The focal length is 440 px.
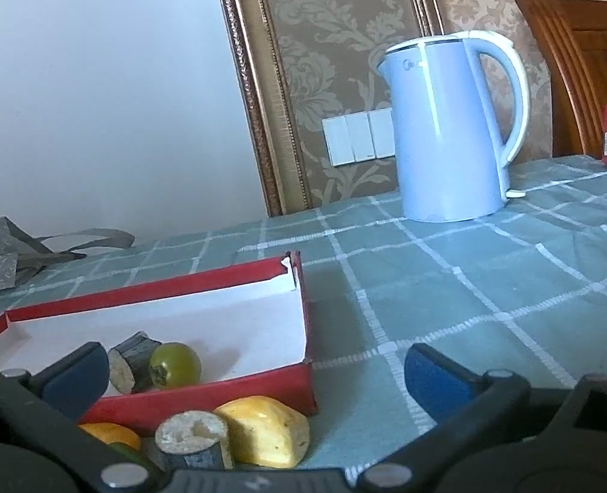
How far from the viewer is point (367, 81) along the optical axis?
2.605ft

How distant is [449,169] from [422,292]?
0.225 metres

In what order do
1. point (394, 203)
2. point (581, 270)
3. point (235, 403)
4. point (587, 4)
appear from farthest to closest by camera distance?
point (587, 4)
point (394, 203)
point (581, 270)
point (235, 403)

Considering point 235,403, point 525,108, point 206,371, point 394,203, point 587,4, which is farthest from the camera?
point 587,4

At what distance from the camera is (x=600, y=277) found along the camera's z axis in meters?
0.307

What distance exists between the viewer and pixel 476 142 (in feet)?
1.703

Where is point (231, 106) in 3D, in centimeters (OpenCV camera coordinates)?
(-14.0, -28.0, 86.3)

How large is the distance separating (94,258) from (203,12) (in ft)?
1.745

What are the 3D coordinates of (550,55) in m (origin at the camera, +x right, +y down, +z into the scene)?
(0.532, -0.394, 0.785)

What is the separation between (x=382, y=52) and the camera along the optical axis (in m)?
0.787

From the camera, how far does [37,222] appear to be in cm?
87.2

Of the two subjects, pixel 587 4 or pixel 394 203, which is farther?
pixel 587 4

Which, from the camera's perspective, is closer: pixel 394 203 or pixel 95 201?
pixel 394 203

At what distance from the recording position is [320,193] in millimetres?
831

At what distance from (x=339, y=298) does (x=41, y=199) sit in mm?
780

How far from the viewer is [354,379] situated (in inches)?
10.47

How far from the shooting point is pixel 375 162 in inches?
32.64

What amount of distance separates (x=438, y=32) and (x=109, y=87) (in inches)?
26.42

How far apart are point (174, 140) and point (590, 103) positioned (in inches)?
34.23

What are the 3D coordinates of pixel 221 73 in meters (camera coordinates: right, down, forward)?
(-0.160, -0.346, 0.845)

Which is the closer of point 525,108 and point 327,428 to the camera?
point 327,428

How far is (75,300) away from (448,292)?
1.145 ft

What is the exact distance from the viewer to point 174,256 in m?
0.631
